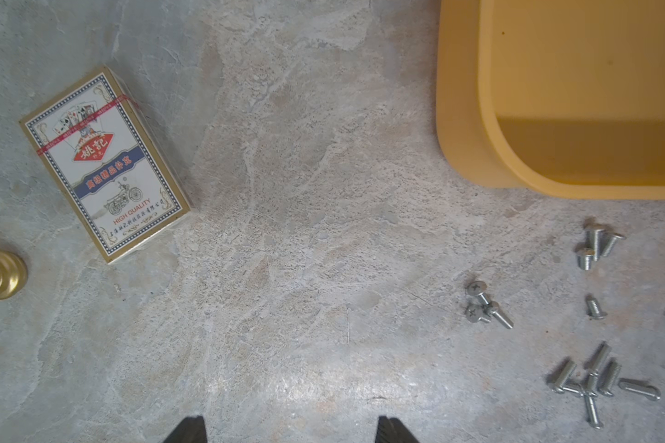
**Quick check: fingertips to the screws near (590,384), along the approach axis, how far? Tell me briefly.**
Around 88 millimetres to go.

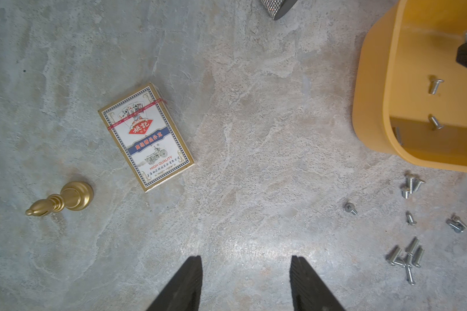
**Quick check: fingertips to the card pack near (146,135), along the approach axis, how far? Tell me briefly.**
Around 114 millimetres to go.

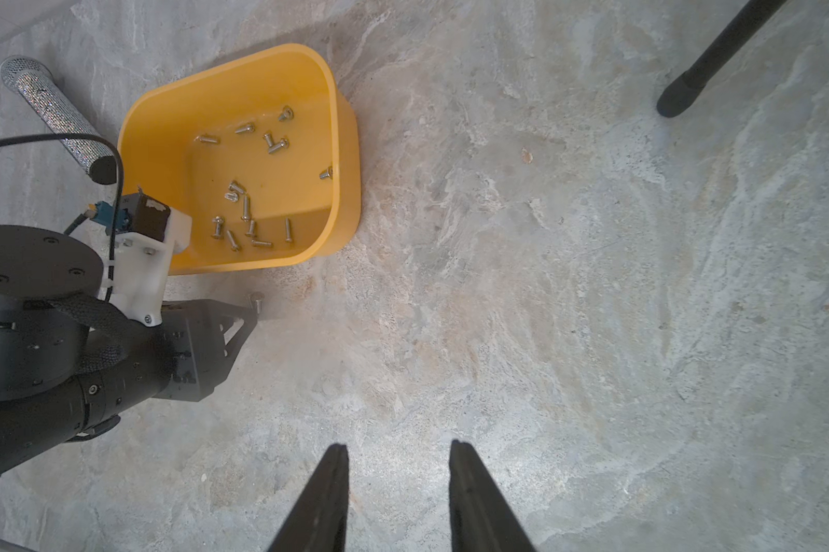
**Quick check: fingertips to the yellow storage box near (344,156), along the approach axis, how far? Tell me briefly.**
Around 221 millimetres to go.

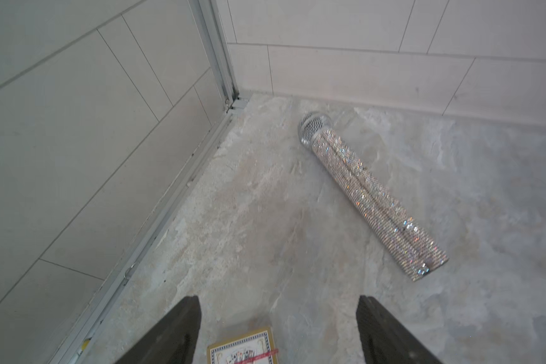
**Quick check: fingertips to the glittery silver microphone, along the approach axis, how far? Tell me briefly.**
Around 128 millimetres to go.

